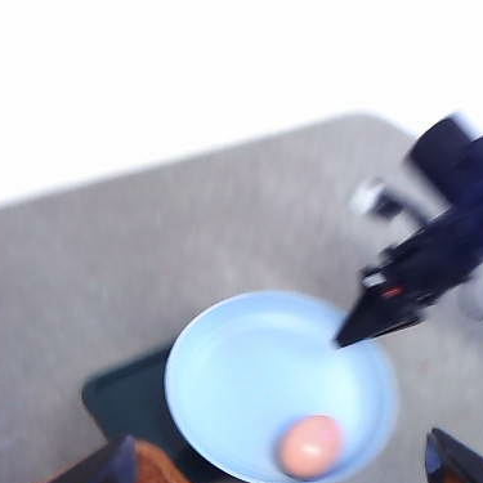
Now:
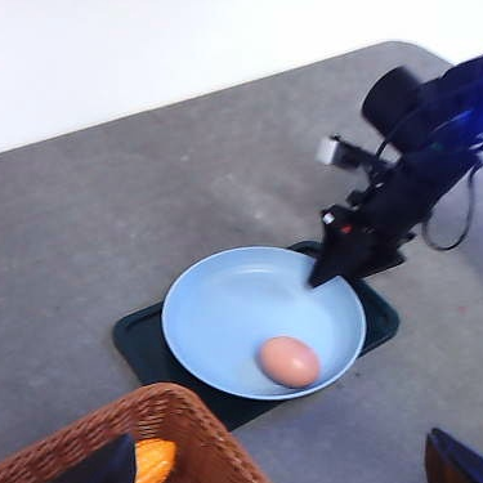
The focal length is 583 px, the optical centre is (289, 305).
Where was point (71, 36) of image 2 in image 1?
[51, 104]
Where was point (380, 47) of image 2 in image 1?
[346, 117]
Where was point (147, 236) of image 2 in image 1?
[120, 295]
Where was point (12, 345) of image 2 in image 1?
out of view
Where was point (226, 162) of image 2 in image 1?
[198, 224]
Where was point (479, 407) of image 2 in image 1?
hidden
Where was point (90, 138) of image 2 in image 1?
[66, 199]
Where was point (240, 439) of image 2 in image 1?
out of view
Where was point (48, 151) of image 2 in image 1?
[24, 211]
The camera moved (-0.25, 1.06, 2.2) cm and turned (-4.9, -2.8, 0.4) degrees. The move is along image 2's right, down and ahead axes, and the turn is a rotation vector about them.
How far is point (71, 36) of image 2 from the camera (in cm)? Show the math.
In image 1: (51, 104)
Lens distortion: small
Corrected for the turn = (51, 104) rotated by (4.9, 2.8, -0.4) degrees = (75, 52)
Parallax in y = 52 − 36 = 16 px
Pixels from centre = 52 − 305 = -253 px
Depth = (focal length × move down − pixels from centre × move ahead) ÷ parallax = (583 × 1.06 − (-253) × 2.2) ÷ 16 = (617.98 − (-556.6)) ÷ 16 = 1174.58 ÷ 16 = 73.4 cm
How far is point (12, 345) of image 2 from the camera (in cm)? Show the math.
In image 1: out of view, so can't triangulate
Depth by eye ≈ 57.6 cm
